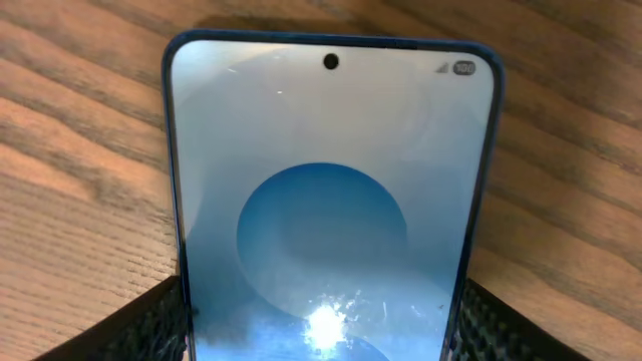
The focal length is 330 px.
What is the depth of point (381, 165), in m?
0.076
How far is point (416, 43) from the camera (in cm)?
7.2
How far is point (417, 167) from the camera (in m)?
0.076
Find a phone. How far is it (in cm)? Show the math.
Position in the image: (331, 128)
Edge pixels: (174, 195), (480, 195)
Size in pixels = 480 − 174 = 306 px
True size ≈ 7.5 cm
Distance = focal length × true size / size in pixels = 330 × 7.5 / 306 = 8.1 cm
